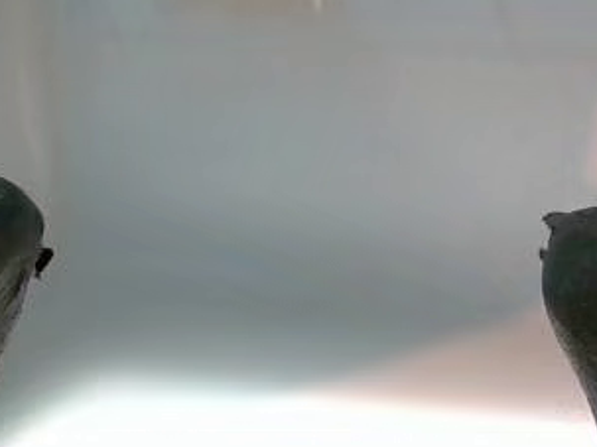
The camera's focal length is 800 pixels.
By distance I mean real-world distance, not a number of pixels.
how far between pixel (58, 101) and pixel (83, 412) 15.7 centimeters
How far off is pixel (83, 412) from whoever took this picture? 32.3 centimeters
whether pixel (58, 101) is farther from the viewer than pixel (568, 341)
True or false? true
Is pixel (129, 412) less than 14 centimeters from the camera? True or false? false
am i right that pixel (564, 314) is further from camera than pixel (592, 188)
True or false? false
distance camera pixel (46, 85) 38.5 centimeters
